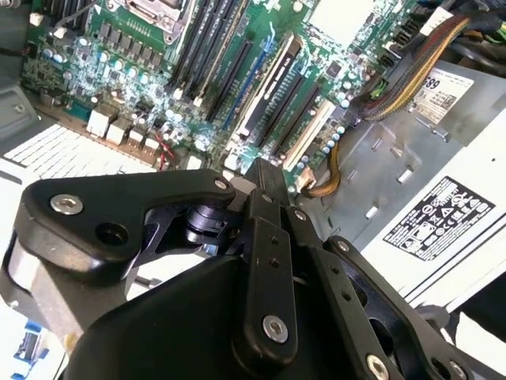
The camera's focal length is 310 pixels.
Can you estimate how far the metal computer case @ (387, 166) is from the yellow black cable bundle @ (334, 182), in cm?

5.8

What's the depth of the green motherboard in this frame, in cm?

31.3

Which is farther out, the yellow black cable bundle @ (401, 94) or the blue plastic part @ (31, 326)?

blue plastic part

